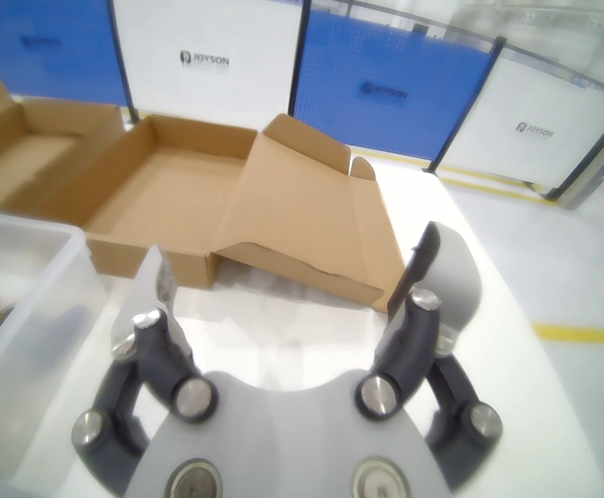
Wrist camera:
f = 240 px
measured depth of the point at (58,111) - 414 mm
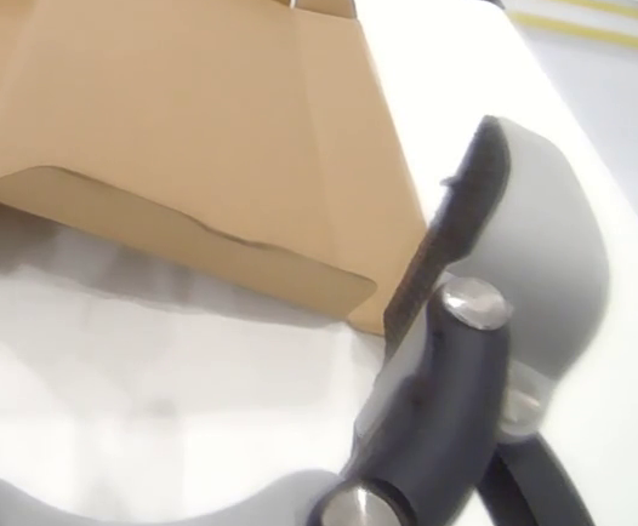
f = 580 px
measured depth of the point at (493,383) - 78 mm
